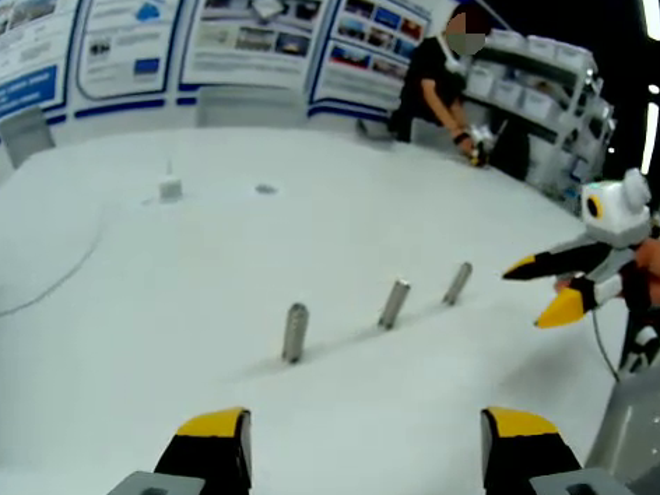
(1) Tell me how far into the scene the surface at (466, 436) sits, measured from the camera. Report lengths in meters. Roughly is fine. Tell me briefly.
Solution: Depth: 0.19 m.
(2) Tell me how far into the scene the surface at (108, 248) sits, measured from the camera. Report lengths in meters. Roughly is fine. Tell me briefly.
Solution: Depth: 0.30 m.
(3) Tell me how far into the scene the surface at (245, 288) sits, measured from the camera. Report lengths in meters. Roughly is fine. Tell me briefly.
Solution: Depth: 0.30 m.
(4) Tell me how far into the scene the surface at (158, 200) sits, measured from the camera. Report lengths in meters. Roughly is fine. Tell me briefly.
Solution: Depth: 0.42 m.
(5) Tell me how far into the scene the surface at (225, 182) sits, measured from the camera. Report lengths in meters. Roughly is fine. Tell me briefly.
Solution: Depth: 0.52 m.
(6) Tell me how far into the scene the surface at (175, 153) sits, measured from the camera. Report lengths in meters. Roughly is fine. Tell me briefly.
Solution: Depth: 0.63 m.
(7) Depth to the surface at (288, 230), please. Report lengths in meters. Roughly is fine. Answer in a sentence.
Solution: I'd say 0.41 m.
(8) Find the real distance, not the image one, between the surface at (158, 200) and the surface at (288, 230). Report lengths in meters. Roughly is fine. Tell me briefly.
Solution: Straight line: 0.23 m.
